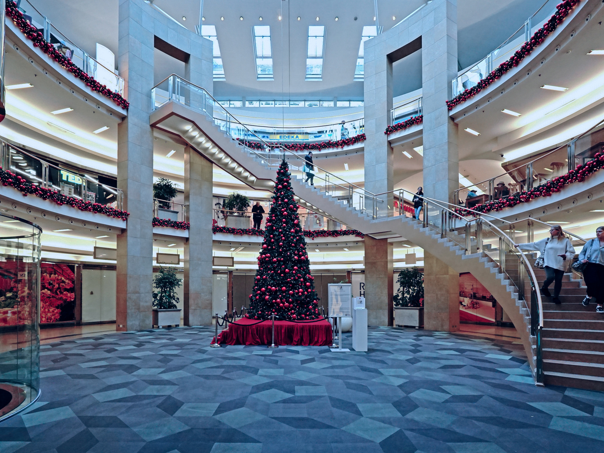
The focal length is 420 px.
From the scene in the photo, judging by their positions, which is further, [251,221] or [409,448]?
[251,221]

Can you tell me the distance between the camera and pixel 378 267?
60.5 ft

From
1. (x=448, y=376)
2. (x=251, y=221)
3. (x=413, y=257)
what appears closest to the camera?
(x=448, y=376)

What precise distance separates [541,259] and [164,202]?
45.9 ft

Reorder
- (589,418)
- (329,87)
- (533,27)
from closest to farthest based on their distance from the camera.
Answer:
(589,418) → (533,27) → (329,87)

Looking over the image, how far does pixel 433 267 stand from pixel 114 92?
45.5 feet

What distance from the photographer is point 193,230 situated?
60.0 feet

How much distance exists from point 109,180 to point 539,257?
20.1 meters

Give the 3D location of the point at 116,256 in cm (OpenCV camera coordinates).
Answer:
(-734, 121, 1647)

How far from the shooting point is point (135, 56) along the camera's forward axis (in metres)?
16.4

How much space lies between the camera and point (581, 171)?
1010cm

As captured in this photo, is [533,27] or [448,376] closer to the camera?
[448,376]

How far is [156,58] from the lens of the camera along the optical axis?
2417 cm

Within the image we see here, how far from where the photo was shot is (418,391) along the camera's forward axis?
6651mm

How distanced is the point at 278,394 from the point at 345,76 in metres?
24.8

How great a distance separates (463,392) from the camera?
259 inches

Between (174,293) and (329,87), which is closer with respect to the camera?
(174,293)

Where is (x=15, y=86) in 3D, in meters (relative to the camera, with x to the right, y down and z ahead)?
(-9.44, -4.62, 13.63)

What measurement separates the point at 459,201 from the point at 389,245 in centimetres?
401

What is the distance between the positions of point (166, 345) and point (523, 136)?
50.9 feet

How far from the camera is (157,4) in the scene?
2167 cm

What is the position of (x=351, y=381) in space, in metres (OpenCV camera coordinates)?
(0.85, 2.69, 7.30)

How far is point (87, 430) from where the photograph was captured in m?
4.79
